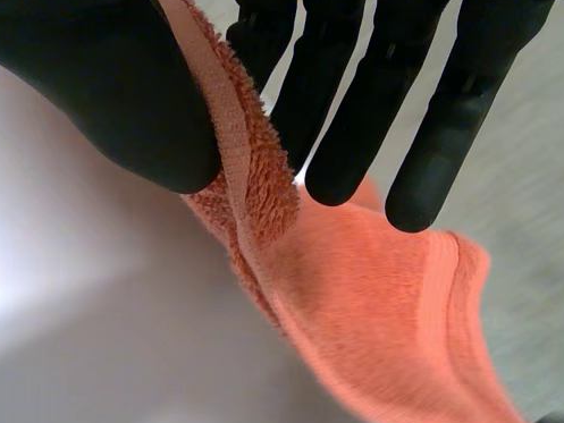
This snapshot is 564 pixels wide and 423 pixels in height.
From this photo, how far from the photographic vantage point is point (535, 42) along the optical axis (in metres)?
0.536

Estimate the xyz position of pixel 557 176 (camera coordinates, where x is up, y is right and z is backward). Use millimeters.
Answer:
(43, 335, -546)

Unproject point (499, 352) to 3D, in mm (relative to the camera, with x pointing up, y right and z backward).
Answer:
(-191, 295, -604)

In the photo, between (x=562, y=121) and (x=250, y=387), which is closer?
(x=250, y=387)

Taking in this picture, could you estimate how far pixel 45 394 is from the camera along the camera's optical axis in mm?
216

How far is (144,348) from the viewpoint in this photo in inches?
10.68

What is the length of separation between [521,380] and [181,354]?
1.683 ft

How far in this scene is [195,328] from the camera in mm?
311

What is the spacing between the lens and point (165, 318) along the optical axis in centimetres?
29.7

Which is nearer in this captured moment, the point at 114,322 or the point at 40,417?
the point at 40,417

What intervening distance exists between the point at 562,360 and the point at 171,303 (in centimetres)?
52.5

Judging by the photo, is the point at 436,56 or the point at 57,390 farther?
the point at 436,56

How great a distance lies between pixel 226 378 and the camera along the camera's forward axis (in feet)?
0.992

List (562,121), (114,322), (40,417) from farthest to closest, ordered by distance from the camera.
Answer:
(562,121) → (114,322) → (40,417)

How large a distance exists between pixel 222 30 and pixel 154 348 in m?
0.583

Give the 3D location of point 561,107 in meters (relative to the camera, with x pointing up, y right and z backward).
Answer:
(0.124, 0.332, -0.534)

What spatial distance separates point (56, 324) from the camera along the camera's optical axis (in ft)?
0.799

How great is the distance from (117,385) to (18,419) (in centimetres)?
5.3

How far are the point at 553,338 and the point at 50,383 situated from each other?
589 millimetres

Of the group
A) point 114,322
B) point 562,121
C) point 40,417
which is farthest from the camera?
point 562,121

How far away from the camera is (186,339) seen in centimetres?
29.9

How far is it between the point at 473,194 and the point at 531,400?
0.288 meters

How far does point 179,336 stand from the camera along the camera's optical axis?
0.973 ft
